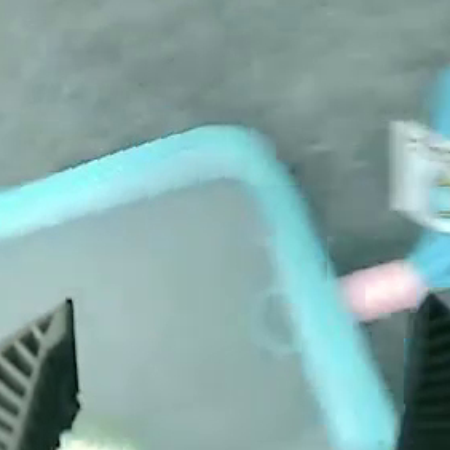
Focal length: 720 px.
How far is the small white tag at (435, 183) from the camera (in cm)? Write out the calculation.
True size ≈ 3.2 cm
Opposite edges: (431, 229), (441, 137)
Size in pixels = √((441 - 431)² + (229 - 137)²) = 93 px
Depth = focal length · true size / size in pixels = 720 · 3.2 / 93 = 24.8 cm
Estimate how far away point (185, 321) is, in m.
0.242
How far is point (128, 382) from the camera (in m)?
0.240
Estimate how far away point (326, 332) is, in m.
0.215
